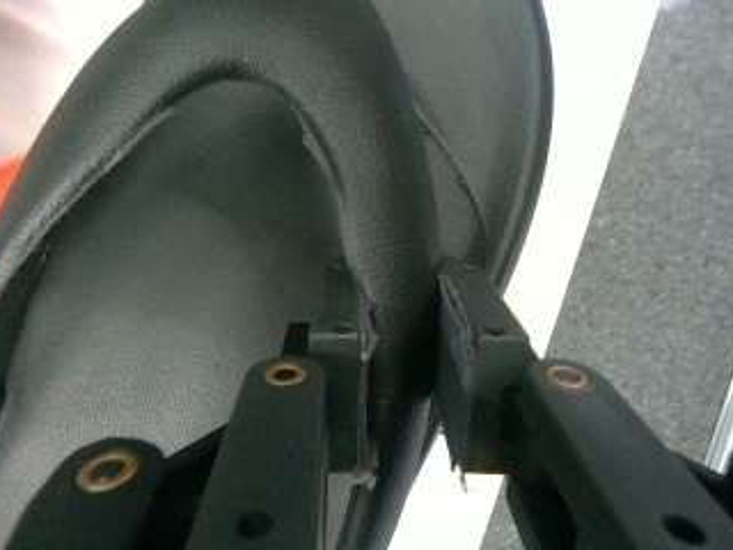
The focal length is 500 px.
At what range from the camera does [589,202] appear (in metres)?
0.312

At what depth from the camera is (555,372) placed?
7.3cm

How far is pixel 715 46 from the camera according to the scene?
0.996 meters

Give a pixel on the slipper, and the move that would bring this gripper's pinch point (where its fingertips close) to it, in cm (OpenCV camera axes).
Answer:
(239, 207), offset (-4.0, -2.5, 2.4)

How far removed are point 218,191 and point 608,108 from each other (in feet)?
0.910

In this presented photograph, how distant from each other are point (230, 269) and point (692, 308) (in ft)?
3.440

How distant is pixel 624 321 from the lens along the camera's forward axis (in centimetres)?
94.0

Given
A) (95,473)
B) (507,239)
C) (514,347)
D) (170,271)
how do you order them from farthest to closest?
(507,239) > (170,271) > (514,347) > (95,473)

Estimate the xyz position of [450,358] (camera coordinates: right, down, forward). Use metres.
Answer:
(0.015, 0.015, 0.090)

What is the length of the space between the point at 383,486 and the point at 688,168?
1098mm

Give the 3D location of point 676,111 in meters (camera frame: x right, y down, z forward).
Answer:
(0.598, -0.316, 0.978)

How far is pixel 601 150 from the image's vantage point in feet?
1.037

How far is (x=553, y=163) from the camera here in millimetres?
311

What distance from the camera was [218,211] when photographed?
136 millimetres

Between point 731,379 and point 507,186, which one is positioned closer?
point 507,186

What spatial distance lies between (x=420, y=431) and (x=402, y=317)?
0.025m

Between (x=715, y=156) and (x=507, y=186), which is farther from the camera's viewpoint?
(x=715, y=156)

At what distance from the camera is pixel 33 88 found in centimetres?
25.6
